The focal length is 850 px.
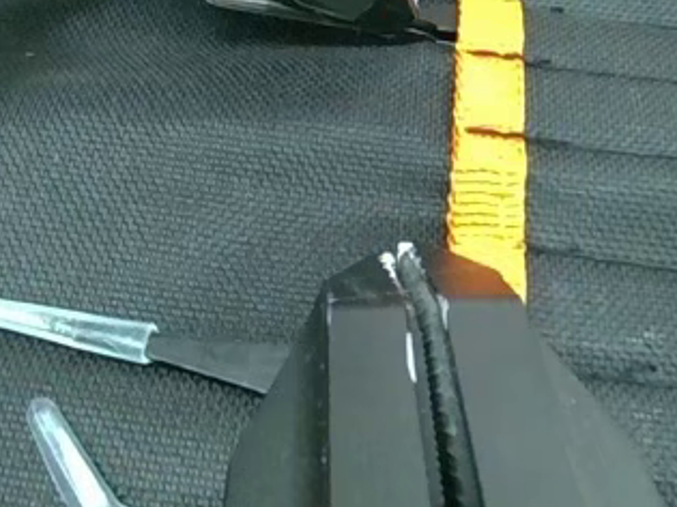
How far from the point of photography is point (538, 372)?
0.073 metres

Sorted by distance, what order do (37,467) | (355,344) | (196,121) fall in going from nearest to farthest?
1. (355,344)
2. (37,467)
3. (196,121)

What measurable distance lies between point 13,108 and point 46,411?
48mm

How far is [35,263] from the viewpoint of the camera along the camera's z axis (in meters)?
0.110

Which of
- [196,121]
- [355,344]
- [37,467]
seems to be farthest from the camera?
[196,121]

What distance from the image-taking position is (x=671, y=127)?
0.381ft

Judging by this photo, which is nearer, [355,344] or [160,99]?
[355,344]

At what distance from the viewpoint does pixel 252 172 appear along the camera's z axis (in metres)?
0.116

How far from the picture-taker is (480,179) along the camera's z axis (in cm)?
11.3

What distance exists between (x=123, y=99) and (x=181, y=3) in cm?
2.1

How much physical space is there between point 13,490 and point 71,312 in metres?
0.022

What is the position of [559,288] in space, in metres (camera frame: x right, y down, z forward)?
(0.027, 0.004, 0.107)

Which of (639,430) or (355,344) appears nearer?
(355,344)

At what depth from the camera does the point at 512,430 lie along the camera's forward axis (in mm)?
66

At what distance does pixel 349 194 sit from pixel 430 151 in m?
0.013

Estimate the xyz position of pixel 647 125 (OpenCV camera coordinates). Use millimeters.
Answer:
(42, -18, 116)

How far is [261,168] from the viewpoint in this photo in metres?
0.116

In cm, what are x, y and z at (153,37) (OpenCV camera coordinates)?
(-2.8, -3.3, 12.9)

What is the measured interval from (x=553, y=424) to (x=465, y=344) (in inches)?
0.43

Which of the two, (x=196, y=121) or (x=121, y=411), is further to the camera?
(x=196, y=121)

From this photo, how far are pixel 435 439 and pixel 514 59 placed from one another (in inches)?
2.84

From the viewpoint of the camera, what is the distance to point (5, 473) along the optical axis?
96 mm

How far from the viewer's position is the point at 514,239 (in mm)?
110
